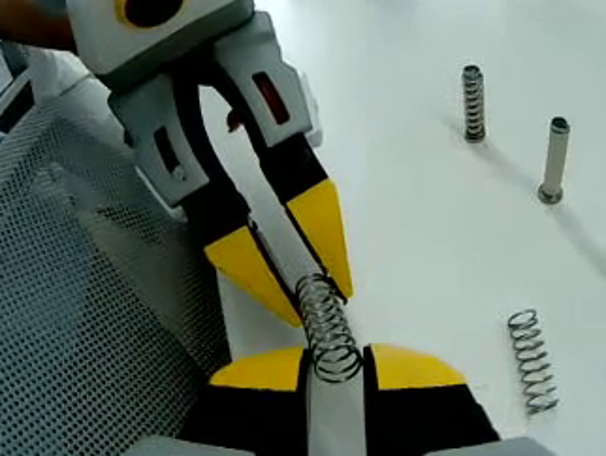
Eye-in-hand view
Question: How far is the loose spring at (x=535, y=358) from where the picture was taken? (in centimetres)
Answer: 16.2 centimetres

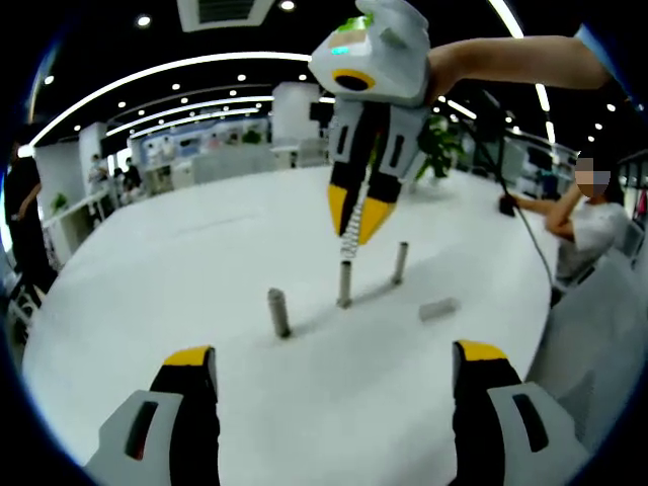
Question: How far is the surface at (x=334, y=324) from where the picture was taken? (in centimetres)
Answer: 21.8 centimetres

